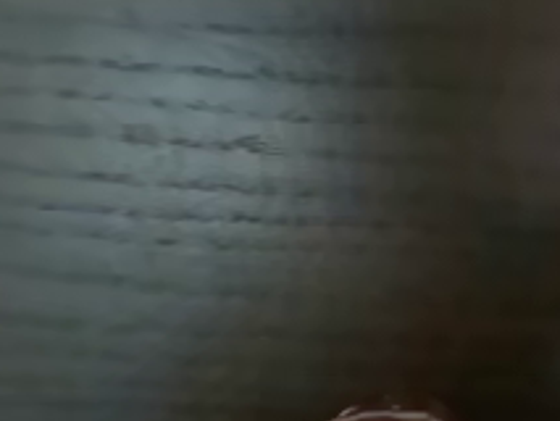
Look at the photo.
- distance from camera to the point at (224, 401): 10.4cm
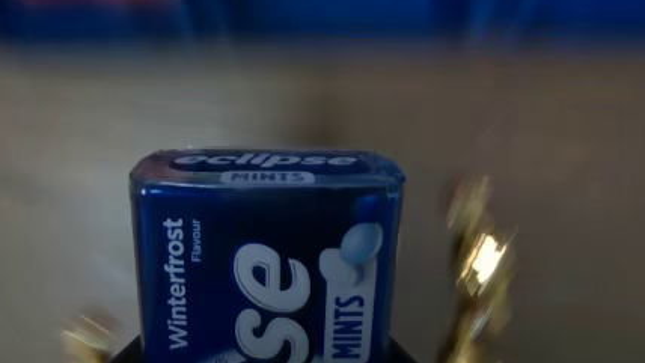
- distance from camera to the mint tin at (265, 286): 6.6cm
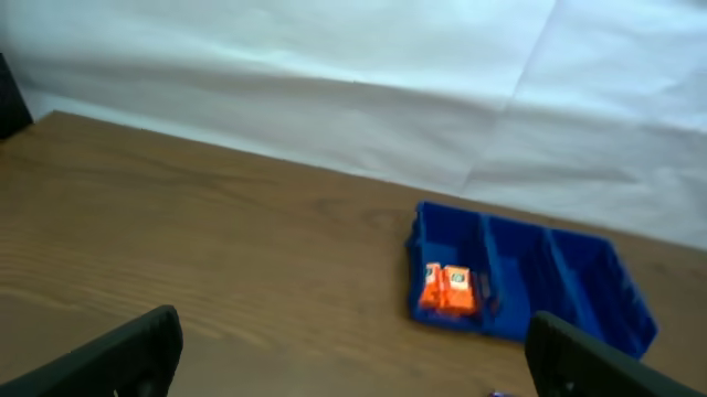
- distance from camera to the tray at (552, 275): 49.1cm
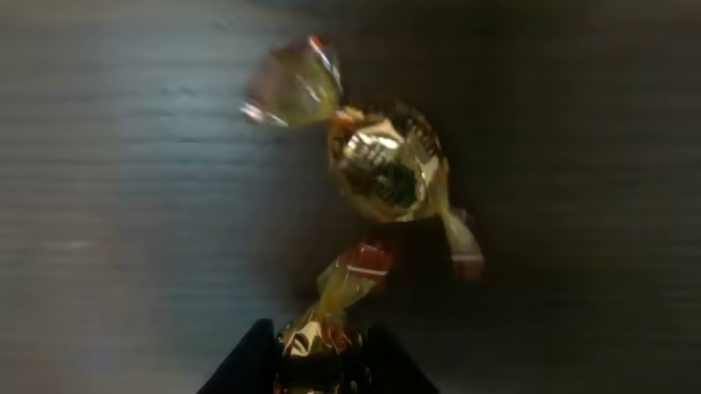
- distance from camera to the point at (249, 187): 10.1cm
